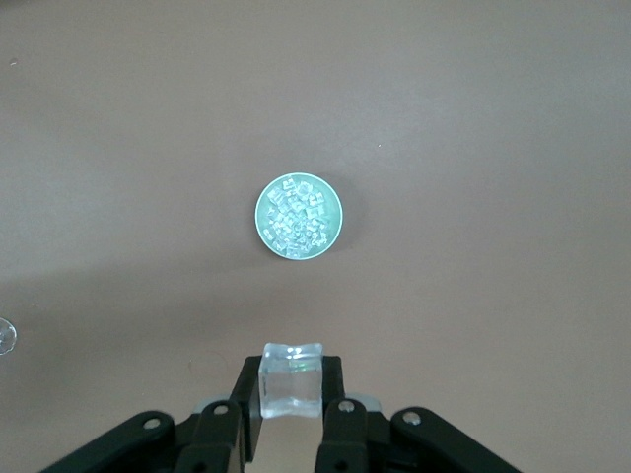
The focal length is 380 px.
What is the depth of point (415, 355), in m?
0.674
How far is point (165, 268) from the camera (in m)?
0.645
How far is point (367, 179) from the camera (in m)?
0.629
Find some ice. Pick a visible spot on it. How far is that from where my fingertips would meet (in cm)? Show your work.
Where the fingertips would meet: at (292, 376), depth ≈ 16.4 cm
Ice: at (290, 370), depth ≈ 14.2 cm
Forward = object depth − fingertip depth = 14.2 − 16.4 = -2.2 cm
Right of the fingertips ≈ 0.1 cm
Down from the fingertips ≈ -1.0 cm
Distance = √(forward² + right² + down²) = √((-2.2)² + 0.1² + (-1.0)²) = 2.4 cm
